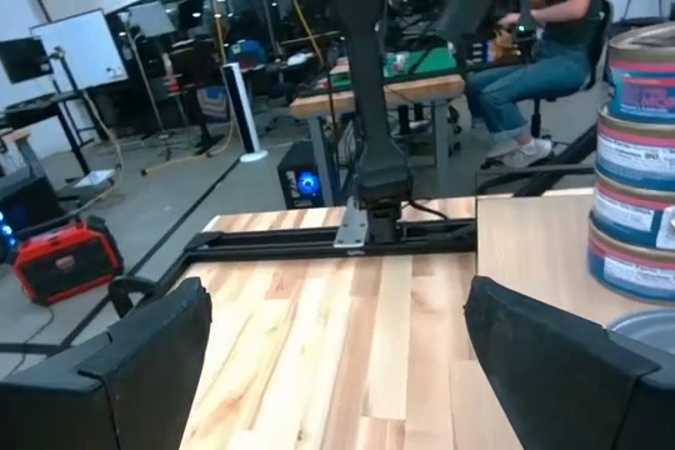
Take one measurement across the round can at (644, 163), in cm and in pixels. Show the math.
True size: about 3.9 cm
Edge pixels: (640, 188), (652, 124)
Size in the image = sqrt((652 - 640)^2 + (188 - 124)^2) = 65 px
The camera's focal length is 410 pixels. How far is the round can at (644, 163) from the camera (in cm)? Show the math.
Distance = focal length * true size / size in the image = 410 * 3.9 / 65 = 24.6 cm
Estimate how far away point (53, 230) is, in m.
2.489
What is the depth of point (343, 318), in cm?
55.1
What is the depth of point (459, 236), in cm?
62.8
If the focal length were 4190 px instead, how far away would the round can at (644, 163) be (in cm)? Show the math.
Distance = focal length * true size / size in the image = 4190 * 3.9 / 65 = 251.4 cm
